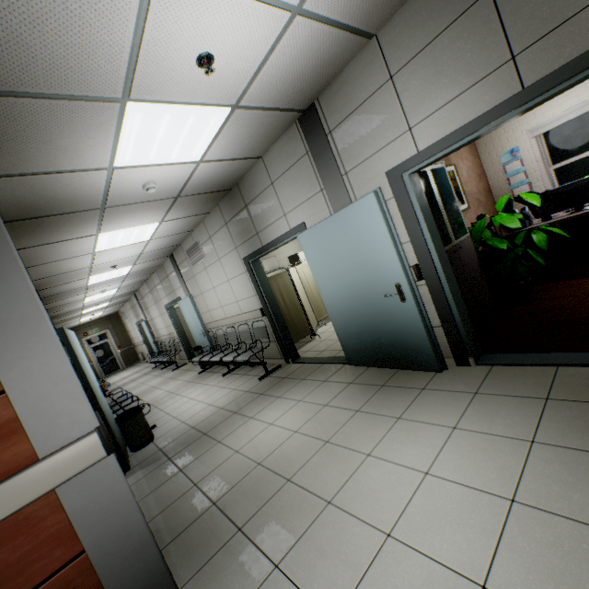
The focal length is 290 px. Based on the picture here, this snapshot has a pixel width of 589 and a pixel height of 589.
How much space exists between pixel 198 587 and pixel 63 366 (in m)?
1.61

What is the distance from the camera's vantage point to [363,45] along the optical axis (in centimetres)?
272

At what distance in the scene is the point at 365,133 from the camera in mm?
3043

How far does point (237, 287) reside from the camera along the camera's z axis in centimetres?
610

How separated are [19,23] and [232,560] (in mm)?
3310

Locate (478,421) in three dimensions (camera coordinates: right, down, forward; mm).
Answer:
(1420, 986, 2277)

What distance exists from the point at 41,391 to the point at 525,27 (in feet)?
12.5

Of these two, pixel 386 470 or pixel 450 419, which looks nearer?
pixel 386 470

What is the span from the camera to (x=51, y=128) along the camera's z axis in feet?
7.26

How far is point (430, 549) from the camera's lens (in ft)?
5.05

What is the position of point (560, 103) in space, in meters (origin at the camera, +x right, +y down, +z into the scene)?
(4.87, -3.49, 5.39)

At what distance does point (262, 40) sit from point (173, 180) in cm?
216

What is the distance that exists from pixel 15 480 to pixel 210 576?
1.30m

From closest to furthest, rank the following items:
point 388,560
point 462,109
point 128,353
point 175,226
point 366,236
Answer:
point 388,560, point 462,109, point 366,236, point 175,226, point 128,353

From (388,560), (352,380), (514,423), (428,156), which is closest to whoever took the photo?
(388,560)

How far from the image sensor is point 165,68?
210 centimetres

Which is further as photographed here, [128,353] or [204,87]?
[128,353]

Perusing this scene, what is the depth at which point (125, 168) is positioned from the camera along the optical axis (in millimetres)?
3135

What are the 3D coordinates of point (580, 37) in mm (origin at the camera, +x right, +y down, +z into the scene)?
(1791, -1612, 1846)

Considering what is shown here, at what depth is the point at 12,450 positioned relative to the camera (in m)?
1.57

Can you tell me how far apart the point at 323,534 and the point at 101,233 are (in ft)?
16.2

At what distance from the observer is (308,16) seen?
7.11 ft

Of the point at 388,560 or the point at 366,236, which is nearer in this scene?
the point at 388,560
